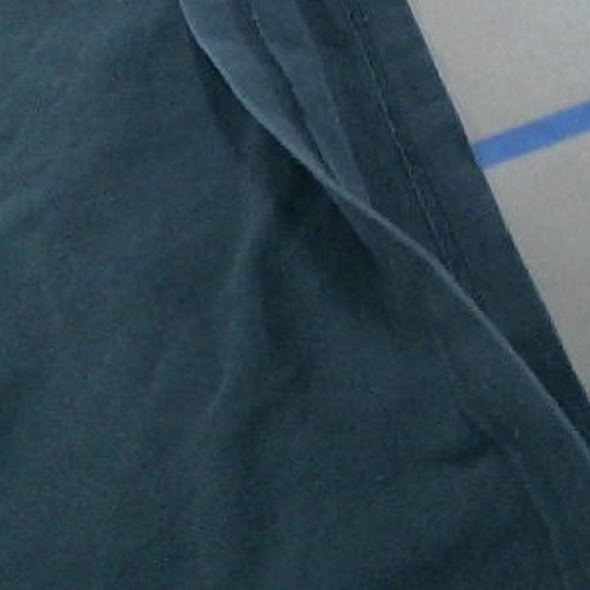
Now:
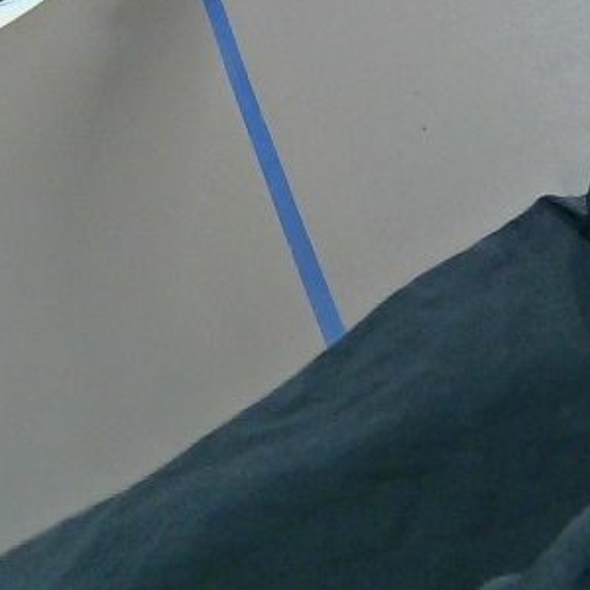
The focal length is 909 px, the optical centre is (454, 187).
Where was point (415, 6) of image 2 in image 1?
out of view
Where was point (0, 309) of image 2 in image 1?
out of view
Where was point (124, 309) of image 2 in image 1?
out of view
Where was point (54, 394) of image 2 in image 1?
out of view
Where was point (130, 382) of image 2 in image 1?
out of view
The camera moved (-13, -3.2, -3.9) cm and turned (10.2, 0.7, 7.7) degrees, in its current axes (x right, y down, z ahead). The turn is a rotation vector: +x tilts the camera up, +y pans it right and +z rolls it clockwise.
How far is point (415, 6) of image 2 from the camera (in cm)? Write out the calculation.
Same point in image 1: out of view, so can't triangulate
Depth ≈ 46.2 cm
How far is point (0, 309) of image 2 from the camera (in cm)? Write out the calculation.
Same point in image 1: out of view, so can't triangulate
Depth ≈ 43.9 cm
